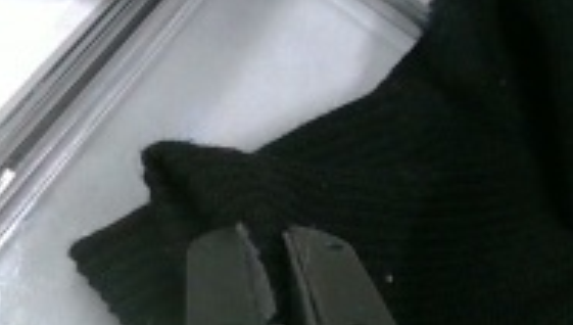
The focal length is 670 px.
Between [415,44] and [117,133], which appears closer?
[117,133]

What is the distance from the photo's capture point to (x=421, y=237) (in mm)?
146

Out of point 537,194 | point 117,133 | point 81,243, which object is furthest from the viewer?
point 537,194

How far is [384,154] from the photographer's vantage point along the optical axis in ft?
0.520

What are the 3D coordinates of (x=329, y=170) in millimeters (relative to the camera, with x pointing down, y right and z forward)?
(2, 9, 147)

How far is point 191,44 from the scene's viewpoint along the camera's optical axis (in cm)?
16.2

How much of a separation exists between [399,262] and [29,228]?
2.98 inches

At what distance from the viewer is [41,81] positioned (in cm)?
14.2

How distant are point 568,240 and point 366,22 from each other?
0.074m

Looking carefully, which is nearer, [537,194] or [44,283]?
[44,283]

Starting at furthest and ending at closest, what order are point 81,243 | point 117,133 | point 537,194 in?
1. point 537,194
2. point 117,133
3. point 81,243

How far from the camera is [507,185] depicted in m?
0.167

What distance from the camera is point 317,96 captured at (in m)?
0.169

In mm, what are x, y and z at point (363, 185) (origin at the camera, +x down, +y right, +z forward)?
(5, 16, 148)

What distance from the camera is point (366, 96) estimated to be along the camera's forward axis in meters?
0.169

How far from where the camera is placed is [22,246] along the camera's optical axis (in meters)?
0.126

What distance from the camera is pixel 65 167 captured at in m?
0.136

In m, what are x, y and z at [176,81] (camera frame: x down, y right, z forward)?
(-0.019, -0.026, 0.156)

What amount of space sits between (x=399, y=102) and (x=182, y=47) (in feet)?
0.179
